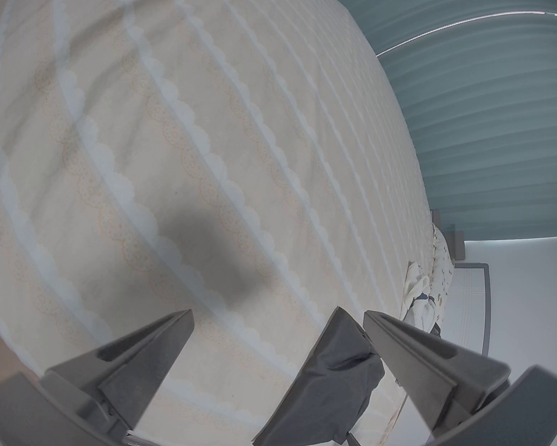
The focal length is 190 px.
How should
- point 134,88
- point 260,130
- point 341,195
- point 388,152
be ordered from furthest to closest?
point 388,152 → point 341,195 → point 260,130 → point 134,88

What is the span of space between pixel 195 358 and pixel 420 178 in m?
1.24

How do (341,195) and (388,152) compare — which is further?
(388,152)

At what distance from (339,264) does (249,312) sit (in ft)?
0.52

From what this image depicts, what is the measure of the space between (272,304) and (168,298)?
10.3 cm

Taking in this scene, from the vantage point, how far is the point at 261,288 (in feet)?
0.58

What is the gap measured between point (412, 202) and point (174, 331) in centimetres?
85.8

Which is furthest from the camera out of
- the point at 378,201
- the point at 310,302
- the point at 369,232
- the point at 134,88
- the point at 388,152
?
the point at 388,152

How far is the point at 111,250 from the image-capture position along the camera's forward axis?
9.7cm

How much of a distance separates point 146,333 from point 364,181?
38.7cm

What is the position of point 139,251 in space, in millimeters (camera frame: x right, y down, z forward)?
(-97, 20, 111)

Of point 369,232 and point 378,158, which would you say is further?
point 378,158

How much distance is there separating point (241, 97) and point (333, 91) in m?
0.23

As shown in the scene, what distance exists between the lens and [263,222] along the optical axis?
183 millimetres

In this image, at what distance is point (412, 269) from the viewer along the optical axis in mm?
532

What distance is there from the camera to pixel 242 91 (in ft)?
0.57

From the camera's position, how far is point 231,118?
166 mm

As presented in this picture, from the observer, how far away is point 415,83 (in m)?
0.88

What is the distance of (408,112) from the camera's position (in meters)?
1.04

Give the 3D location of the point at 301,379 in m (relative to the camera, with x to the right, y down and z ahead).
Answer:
(0.031, 0.200, 0.193)

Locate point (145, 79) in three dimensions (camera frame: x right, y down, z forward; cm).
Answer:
(-11.3, -12.3, 11.2)

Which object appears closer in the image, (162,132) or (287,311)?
(162,132)

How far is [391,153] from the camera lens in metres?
0.51
